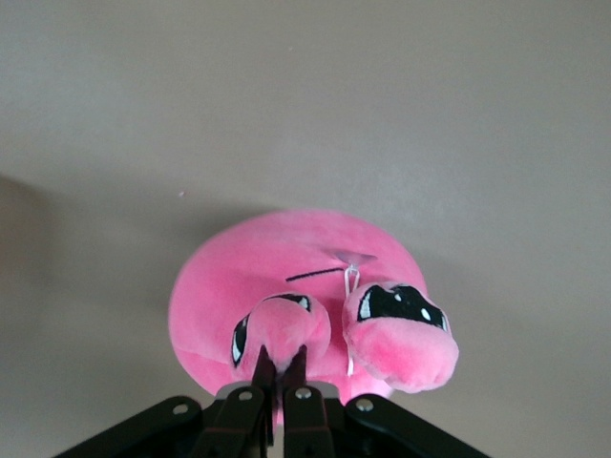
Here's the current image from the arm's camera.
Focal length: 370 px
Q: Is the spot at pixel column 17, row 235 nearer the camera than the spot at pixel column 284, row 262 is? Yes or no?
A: No.
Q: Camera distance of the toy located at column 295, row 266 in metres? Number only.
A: 0.263
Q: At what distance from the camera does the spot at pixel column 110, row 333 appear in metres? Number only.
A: 0.417
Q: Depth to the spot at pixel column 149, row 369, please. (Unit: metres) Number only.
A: 0.421
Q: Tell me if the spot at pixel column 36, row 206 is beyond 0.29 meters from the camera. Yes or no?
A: Yes.
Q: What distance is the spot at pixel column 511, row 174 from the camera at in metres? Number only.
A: 0.396
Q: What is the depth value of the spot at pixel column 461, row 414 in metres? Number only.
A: 0.424
